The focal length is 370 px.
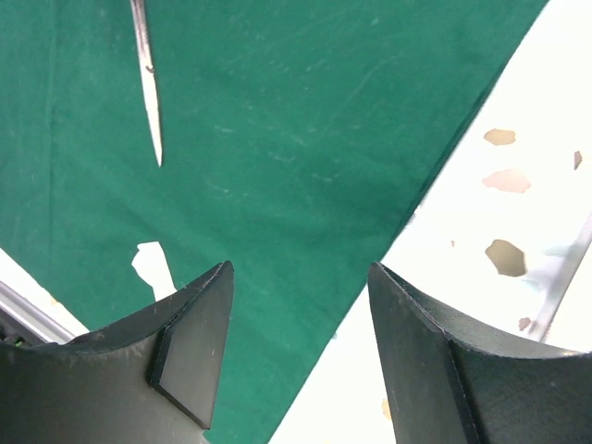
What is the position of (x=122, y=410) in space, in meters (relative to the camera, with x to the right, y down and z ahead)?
(-0.031, 0.031, 0.061)

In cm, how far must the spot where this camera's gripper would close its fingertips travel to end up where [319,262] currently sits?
7.4

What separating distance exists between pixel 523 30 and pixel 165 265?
0.887 feet

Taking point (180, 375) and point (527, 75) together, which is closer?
point (180, 375)

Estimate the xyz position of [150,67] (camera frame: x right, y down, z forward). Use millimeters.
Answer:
(-102, -106, 239)

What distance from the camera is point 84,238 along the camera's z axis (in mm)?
334

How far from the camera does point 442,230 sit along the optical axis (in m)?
0.186

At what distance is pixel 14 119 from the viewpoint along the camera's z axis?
1.086ft

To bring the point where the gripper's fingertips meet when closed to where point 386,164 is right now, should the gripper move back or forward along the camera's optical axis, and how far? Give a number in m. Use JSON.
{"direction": "forward", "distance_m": 0.037}

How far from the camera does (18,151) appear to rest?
34.3 centimetres

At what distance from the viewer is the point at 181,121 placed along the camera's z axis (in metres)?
0.240

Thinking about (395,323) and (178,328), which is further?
(395,323)

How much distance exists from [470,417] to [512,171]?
13.4cm

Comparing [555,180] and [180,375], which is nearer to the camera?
[180,375]

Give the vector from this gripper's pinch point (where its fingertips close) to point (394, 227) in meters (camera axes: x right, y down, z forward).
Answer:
(0.050, -0.018, 0.045)

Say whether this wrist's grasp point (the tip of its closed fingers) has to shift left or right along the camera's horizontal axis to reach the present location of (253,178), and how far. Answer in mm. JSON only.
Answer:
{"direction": "left", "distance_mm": 29}

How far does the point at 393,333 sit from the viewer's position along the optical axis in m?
0.110

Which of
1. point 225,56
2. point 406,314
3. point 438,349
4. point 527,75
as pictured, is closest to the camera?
point 438,349

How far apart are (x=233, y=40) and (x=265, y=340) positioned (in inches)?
7.78

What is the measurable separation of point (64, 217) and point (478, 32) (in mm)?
362

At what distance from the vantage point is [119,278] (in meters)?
0.327

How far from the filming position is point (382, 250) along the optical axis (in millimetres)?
201

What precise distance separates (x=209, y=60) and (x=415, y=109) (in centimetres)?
12.6

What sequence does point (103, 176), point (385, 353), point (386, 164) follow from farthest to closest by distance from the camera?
point (103, 176) → point (386, 164) → point (385, 353)

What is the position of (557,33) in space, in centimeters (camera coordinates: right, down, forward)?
(10.0, -7.6, 14.2)

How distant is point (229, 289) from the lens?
0.467 feet

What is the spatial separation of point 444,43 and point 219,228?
0.565ft
